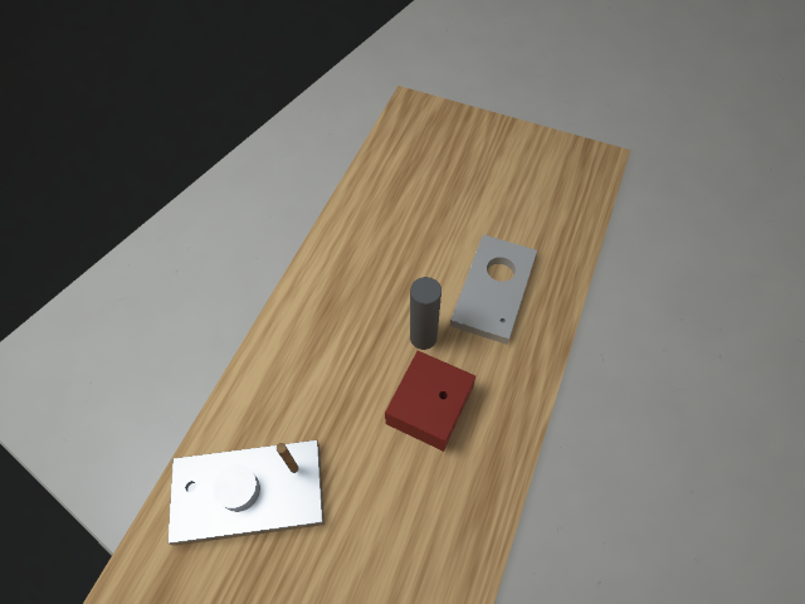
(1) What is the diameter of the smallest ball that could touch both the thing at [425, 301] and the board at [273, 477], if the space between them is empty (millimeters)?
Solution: 117 millimeters
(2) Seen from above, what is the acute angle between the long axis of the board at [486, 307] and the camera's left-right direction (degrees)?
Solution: 70°
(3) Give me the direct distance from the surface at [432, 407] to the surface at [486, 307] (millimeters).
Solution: 113 millimeters
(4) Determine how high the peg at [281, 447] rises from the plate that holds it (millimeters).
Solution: 56 millimeters
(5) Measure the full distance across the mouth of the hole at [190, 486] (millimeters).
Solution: 9 millimeters
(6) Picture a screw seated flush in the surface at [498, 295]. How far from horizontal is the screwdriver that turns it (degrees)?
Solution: 90°
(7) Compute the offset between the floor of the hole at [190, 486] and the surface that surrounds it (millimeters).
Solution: 7 millimeters
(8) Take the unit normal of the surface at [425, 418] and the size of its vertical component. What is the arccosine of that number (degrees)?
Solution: 0°
